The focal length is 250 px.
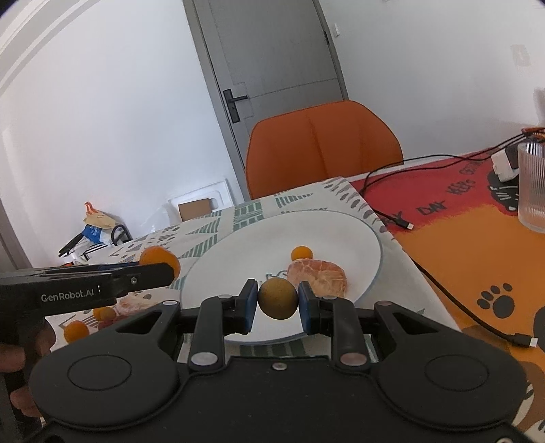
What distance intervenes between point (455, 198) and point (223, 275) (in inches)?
14.12

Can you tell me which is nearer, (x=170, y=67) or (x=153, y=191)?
(x=170, y=67)

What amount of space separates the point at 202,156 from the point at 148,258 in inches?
62.41

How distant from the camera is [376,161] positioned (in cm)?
70.8

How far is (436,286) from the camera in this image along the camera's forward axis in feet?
0.647

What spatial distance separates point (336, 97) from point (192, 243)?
1523 mm

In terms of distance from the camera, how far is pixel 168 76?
1.385 meters

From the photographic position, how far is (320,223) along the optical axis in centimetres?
30.7

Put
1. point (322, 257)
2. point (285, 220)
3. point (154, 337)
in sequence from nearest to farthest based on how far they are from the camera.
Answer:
point (154, 337)
point (322, 257)
point (285, 220)

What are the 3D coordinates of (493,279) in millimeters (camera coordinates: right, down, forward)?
(209, 53, 179)

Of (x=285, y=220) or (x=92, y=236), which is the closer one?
(x=285, y=220)

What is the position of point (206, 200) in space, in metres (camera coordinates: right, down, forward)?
(-0.511, -0.169, 1.713)

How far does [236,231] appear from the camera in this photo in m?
0.332

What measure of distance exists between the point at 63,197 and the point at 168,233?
1.997 metres

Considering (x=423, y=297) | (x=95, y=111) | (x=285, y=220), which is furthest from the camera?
(x=95, y=111)

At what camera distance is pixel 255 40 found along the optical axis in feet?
4.379

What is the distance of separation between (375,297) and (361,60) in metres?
1.383

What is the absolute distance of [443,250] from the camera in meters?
0.244

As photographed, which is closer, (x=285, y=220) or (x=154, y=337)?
(x=154, y=337)

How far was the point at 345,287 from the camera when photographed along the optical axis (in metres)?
0.221

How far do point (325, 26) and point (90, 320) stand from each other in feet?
6.208

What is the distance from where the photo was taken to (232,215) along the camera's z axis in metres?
0.494

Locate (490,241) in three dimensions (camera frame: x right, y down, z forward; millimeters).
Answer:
(249, 19, 225)
